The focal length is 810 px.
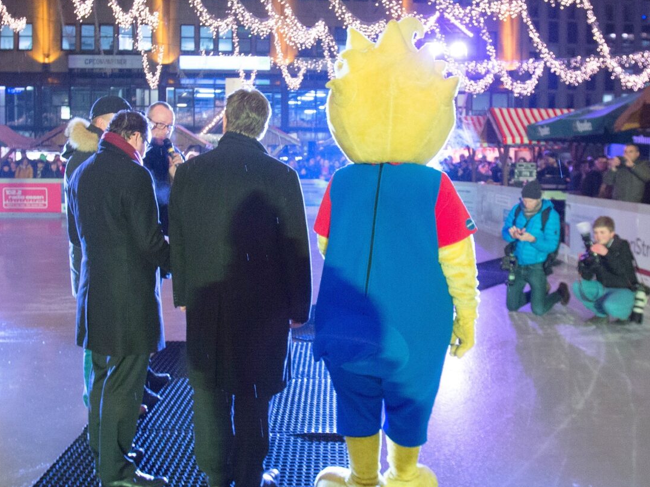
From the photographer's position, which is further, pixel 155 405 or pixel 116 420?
pixel 155 405

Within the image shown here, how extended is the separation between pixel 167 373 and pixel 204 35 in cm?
3515

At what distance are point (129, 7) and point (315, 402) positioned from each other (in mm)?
36586

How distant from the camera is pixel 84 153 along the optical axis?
487 cm

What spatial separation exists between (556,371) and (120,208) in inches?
148

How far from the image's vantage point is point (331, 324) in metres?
3.41

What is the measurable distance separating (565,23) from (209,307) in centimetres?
5840

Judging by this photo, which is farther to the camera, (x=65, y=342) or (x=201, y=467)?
(x=65, y=342)

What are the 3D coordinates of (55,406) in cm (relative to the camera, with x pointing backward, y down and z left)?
(-510, 101, 169)

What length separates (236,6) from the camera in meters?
38.0

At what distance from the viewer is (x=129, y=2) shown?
38353mm

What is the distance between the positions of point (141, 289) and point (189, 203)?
48 centimetres

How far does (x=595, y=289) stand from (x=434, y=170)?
4869 millimetres

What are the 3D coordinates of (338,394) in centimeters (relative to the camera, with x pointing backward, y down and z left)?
(-336, 61, -5)

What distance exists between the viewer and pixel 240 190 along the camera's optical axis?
339 centimetres

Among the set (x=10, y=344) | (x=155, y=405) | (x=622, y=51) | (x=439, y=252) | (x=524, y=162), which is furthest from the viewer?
(x=622, y=51)

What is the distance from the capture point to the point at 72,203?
387cm

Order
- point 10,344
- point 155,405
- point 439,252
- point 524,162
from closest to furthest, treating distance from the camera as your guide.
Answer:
point 439,252
point 155,405
point 10,344
point 524,162

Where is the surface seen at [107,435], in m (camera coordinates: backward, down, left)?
(-3.67, 0.85, 0.97)

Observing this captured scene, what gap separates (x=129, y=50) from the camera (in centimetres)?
3830

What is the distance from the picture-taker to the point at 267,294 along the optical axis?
11.3ft

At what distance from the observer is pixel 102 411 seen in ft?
12.0
